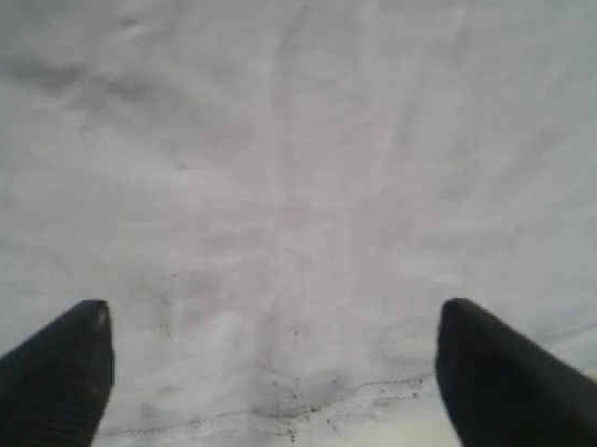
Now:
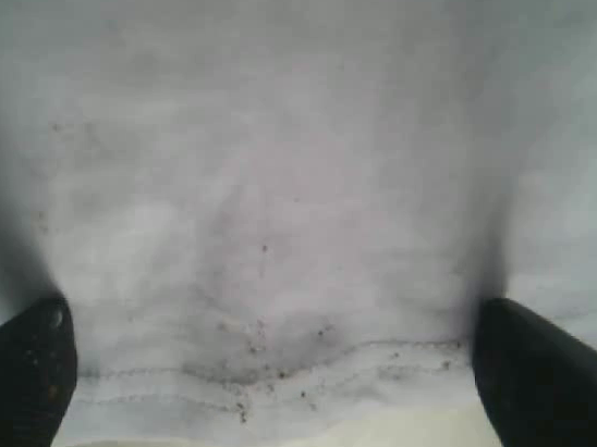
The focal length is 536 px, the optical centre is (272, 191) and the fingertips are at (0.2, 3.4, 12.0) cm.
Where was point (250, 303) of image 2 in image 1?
[290, 367]
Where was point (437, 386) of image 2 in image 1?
[410, 408]
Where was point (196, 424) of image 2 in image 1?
[262, 445]
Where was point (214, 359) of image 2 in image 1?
[271, 403]
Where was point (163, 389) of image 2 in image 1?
[241, 425]
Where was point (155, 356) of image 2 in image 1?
[234, 404]
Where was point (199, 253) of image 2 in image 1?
[257, 339]
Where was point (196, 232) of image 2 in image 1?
[254, 327]
